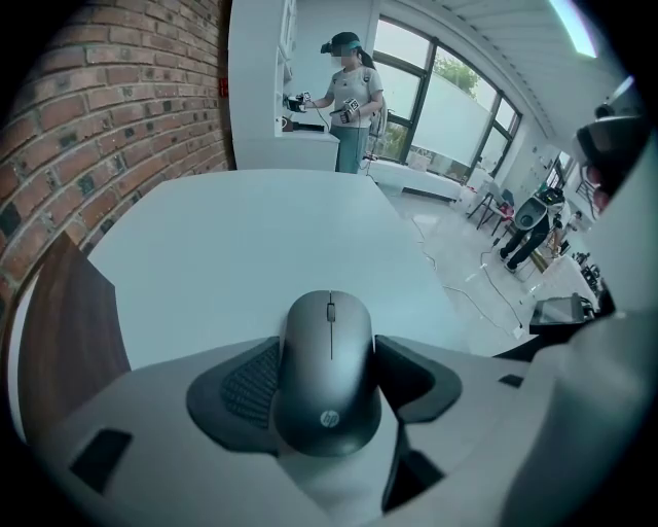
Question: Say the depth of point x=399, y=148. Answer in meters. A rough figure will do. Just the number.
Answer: 2.11

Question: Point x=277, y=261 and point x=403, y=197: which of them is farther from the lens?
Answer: point x=403, y=197

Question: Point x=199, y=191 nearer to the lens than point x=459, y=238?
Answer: yes

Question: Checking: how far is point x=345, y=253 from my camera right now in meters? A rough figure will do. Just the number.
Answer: 0.18

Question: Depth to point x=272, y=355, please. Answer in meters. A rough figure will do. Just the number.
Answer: 0.08

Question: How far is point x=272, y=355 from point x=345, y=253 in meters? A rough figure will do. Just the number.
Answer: 0.13

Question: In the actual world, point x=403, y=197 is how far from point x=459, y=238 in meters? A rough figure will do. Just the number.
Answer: 1.07

